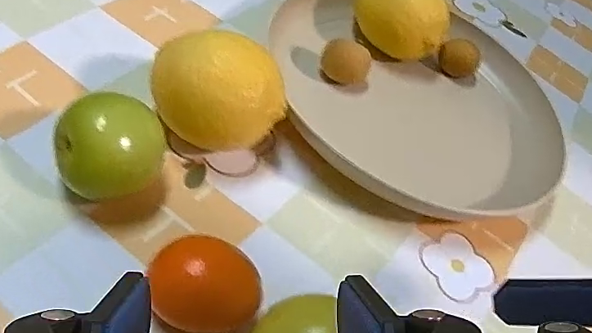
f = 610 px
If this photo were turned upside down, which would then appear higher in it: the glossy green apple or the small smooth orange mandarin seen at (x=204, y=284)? the small smooth orange mandarin
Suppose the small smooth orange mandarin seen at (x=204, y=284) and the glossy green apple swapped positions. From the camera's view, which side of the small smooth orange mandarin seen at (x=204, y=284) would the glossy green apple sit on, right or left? right
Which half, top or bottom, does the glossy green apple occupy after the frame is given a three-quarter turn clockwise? bottom
